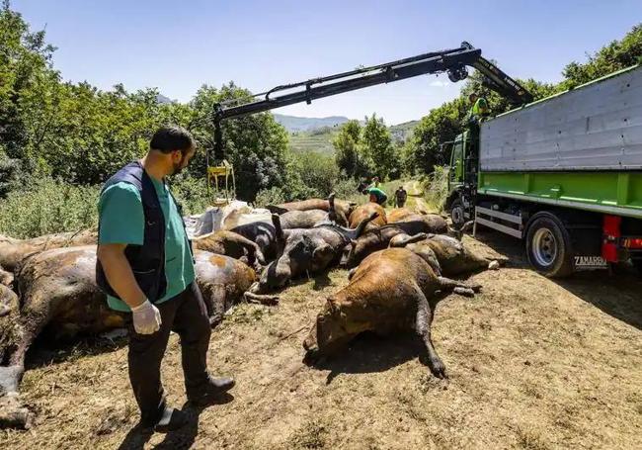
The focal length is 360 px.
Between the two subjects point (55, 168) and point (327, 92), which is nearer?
point (327, 92)

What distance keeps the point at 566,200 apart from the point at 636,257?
1156 mm

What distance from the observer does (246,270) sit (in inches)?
217

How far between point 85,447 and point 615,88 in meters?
6.68

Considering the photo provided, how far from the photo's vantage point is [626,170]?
14.3 ft

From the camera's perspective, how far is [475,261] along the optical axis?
6.16 metres

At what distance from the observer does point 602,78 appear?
4.70 metres

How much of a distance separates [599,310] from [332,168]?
2947 cm

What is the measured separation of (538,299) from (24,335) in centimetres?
614

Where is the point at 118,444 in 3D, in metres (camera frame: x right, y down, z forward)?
(-1.51, 1.63, 2.66)

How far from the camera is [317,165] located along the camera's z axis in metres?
33.5

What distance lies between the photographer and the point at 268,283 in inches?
218

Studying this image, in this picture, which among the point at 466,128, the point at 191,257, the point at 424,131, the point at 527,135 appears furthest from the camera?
the point at 424,131

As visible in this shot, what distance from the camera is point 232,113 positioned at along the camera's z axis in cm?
920

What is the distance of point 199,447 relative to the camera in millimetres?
2627

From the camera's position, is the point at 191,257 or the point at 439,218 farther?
the point at 439,218

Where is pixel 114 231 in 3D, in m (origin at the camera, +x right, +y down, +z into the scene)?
(-1.24, 0.04, 2.15)

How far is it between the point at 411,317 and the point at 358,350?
67 centimetres

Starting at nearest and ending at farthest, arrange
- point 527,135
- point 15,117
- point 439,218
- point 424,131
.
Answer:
1. point 527,135
2. point 439,218
3. point 15,117
4. point 424,131

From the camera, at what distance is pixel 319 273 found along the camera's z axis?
21.4ft

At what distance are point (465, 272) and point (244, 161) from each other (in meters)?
21.4

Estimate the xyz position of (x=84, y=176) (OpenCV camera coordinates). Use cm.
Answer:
(-976, -200, 1477)

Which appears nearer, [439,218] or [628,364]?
[628,364]
